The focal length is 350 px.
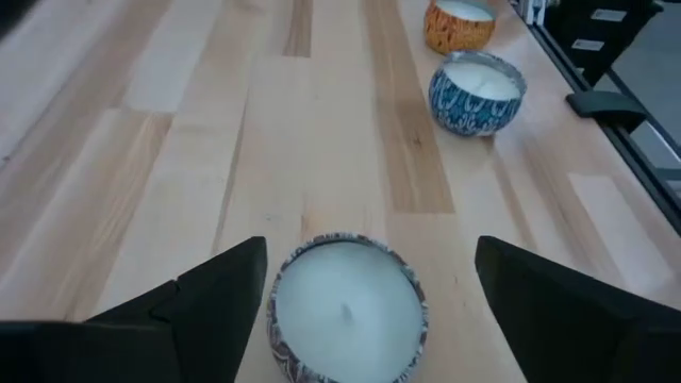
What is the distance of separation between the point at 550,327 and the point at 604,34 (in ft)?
1.824

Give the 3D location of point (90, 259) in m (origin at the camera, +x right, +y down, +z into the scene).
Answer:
(-0.116, 0.030, 0.158)

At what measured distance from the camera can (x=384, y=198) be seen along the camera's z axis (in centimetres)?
19.8

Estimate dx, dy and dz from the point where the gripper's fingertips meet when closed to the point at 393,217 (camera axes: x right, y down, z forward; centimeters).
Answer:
(1.8, -0.6, 8.1)

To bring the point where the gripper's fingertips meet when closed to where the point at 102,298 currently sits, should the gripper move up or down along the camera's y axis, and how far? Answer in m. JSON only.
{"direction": "down", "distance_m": 0.026}

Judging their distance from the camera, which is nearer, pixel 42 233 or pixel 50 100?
pixel 42 233

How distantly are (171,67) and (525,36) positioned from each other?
32.6 centimetres

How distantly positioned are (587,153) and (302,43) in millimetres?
234

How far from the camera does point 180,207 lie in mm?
180

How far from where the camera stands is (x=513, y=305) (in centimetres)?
8.8

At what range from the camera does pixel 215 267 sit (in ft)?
0.267

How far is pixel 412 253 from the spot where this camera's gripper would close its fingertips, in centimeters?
7.5

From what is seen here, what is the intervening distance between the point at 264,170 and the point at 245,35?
5.96 inches

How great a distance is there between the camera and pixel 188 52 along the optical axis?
10.38 inches

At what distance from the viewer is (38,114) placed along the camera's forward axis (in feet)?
0.682

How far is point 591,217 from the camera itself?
0.677 feet

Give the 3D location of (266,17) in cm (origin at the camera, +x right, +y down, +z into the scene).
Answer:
(-6.8, -15.9, 30.8)

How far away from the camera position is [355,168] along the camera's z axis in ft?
0.686

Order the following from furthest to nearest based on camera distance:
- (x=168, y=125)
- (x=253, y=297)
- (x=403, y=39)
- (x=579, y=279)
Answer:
(x=403, y=39) > (x=168, y=125) > (x=253, y=297) > (x=579, y=279)

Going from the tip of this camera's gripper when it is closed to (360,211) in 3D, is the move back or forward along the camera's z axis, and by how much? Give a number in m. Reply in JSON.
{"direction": "forward", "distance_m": 0.081}

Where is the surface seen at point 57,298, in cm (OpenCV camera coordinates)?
(-12.2, 4.5, 14.6)

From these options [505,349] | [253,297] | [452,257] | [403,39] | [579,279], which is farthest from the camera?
[403,39]

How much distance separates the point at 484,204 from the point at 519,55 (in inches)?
7.51

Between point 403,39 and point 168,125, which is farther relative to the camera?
point 403,39

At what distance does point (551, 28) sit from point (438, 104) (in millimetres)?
357

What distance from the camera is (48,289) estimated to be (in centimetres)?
14.8

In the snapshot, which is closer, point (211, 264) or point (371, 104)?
point (211, 264)
